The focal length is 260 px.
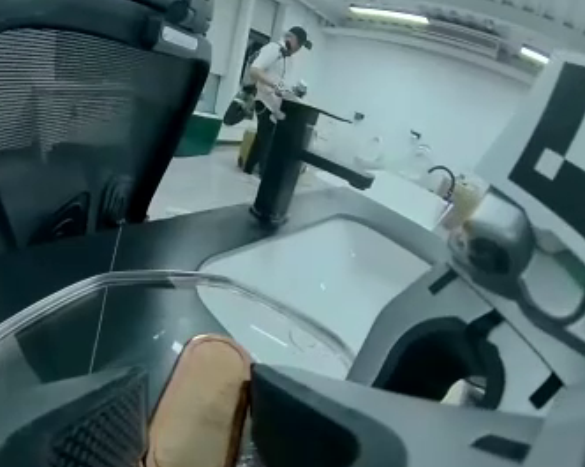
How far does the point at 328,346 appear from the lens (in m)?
0.237

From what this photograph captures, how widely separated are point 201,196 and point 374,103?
3.775 metres

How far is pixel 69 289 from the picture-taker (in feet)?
0.521

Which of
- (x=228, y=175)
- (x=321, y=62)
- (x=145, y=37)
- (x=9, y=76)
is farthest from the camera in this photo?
(x=321, y=62)

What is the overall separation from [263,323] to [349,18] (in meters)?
5.879

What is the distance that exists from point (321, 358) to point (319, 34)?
5.856 m

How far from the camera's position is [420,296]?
13.7cm

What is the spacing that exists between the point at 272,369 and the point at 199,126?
351.5 centimetres

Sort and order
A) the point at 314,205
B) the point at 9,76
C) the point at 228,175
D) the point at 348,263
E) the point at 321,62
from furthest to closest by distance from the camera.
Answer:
the point at 321,62
the point at 228,175
the point at 314,205
the point at 348,263
the point at 9,76

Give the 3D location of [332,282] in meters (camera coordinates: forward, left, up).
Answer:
(0.359, -0.053, -0.064)

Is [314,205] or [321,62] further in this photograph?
[321,62]

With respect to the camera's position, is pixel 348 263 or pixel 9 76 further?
pixel 348 263

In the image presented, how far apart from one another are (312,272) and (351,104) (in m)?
5.115

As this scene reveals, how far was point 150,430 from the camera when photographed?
8.0 cm

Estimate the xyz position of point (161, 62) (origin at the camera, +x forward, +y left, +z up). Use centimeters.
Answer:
(30.3, 16.7, 24.6)

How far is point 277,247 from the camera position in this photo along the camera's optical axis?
0.378m

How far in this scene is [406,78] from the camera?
14.002ft

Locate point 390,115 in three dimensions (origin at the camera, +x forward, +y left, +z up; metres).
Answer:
(4.524, -1.747, 1.976)

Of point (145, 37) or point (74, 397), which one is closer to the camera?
point (74, 397)

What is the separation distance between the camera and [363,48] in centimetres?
442.4

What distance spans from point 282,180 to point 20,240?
0.369 metres

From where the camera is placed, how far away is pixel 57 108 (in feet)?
0.592

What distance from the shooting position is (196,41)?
297 millimetres
